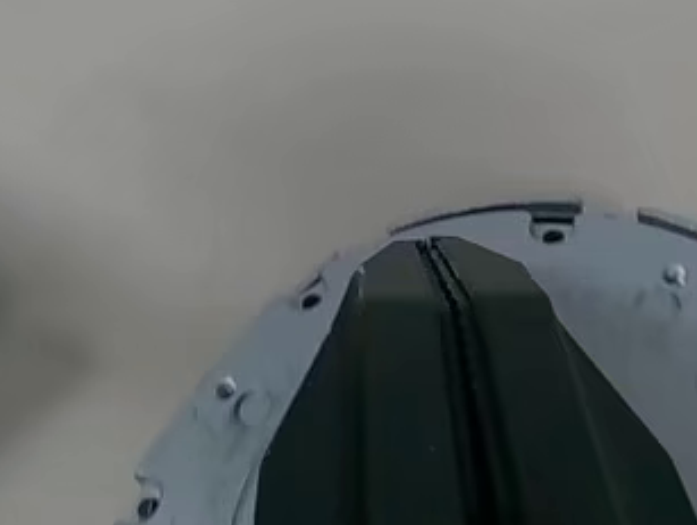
camera to pixel column 280, row 451 distance pls
Reply in plain English.

It's roughly 0.066 metres from the lens.

At what distance from the camera does pixel column 632, row 480 appear? Reply in plain English.

Around 0.065 metres.

What's the depth to pixel column 405, row 428? Reply in plain English.

Approximately 0.064 metres.

